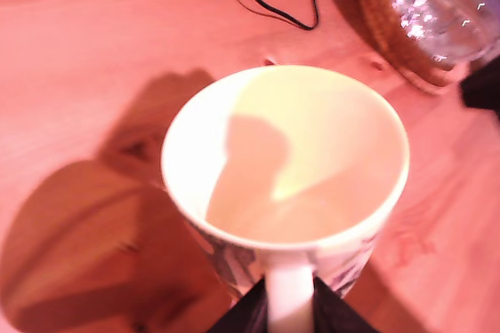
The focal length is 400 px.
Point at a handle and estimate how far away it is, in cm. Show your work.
Location: (288, 269)
Endpoints: (268, 318), (312, 317)
Span in pixels = √((312 - 268)² + (318 - 317)²) = 44 px
Real span ≈ 1.3 cm
Depth = focal length · real span / span in pixels = 400 · 1.3 / 44 = 11.8 cm
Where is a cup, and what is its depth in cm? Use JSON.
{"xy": [286, 158], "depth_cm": 18.9}
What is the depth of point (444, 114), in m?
0.510
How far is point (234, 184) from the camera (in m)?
0.189
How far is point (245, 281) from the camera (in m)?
0.136
